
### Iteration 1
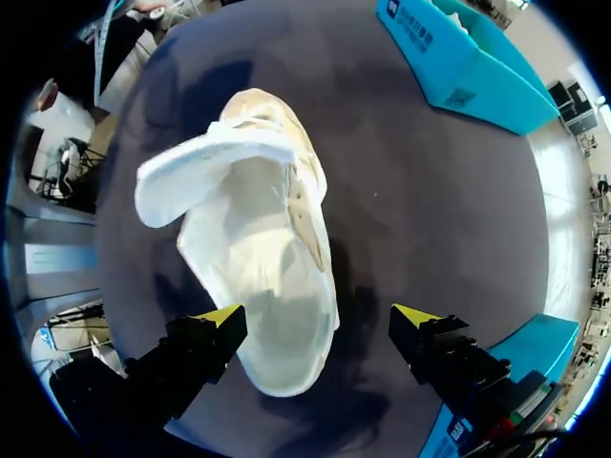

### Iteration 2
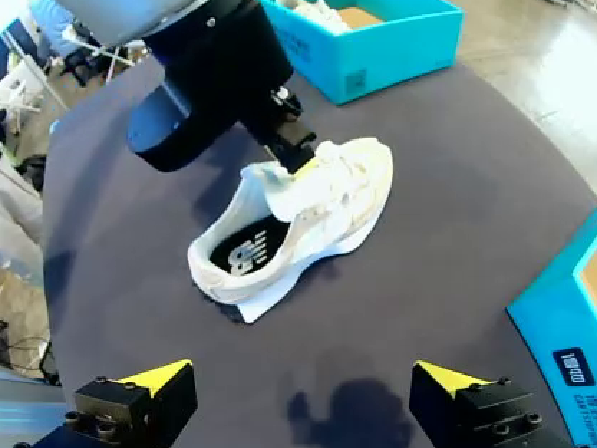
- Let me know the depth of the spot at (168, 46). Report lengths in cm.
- 12.9 cm
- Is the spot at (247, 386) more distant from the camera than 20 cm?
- yes
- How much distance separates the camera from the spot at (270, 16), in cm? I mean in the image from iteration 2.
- 50.7 cm
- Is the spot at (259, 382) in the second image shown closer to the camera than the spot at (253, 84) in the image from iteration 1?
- no
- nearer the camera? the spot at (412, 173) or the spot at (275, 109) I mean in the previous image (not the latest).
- the spot at (275, 109)
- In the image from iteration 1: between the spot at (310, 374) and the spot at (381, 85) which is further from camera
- the spot at (381, 85)
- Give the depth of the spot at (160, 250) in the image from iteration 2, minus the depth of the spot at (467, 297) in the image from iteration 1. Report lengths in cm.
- 19.9 cm
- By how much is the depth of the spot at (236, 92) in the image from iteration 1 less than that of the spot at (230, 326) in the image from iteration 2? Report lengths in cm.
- 12.2 cm
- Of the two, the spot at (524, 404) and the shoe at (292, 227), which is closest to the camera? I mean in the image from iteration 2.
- the spot at (524, 404)
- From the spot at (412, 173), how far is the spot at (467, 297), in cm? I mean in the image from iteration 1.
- 18.8 cm
